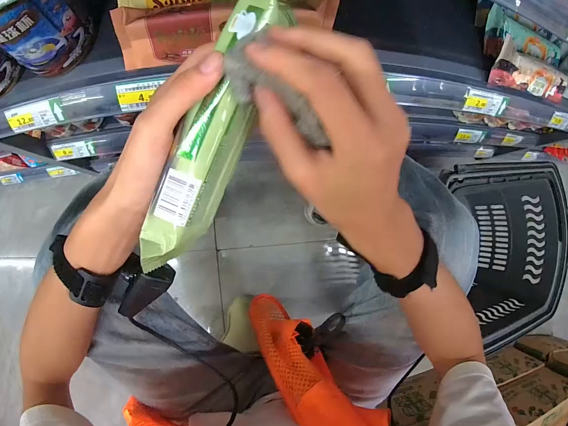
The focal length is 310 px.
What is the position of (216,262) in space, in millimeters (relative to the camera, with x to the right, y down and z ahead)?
(-171, 125, 774)

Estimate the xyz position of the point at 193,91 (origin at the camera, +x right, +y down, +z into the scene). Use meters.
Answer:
(-0.049, -0.068, 0.159)

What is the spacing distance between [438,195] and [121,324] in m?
0.402

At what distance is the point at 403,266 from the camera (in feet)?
0.777

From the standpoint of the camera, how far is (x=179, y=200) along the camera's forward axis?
0.186 metres

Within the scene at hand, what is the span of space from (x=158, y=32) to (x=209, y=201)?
6.47 inches

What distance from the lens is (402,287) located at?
0.251m

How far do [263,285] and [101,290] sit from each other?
1.998 feet

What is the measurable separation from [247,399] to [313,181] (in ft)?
1.249

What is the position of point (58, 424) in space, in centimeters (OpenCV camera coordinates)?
(-19.3, 19.2, 17.2)

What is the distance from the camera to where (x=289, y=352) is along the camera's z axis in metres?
0.398

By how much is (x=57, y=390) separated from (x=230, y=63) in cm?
35.7

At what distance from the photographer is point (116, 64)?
270mm

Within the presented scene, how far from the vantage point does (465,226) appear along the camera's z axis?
12.55 inches

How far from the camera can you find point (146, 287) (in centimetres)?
24.0

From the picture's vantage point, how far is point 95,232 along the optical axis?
189 millimetres

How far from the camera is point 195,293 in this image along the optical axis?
765 millimetres
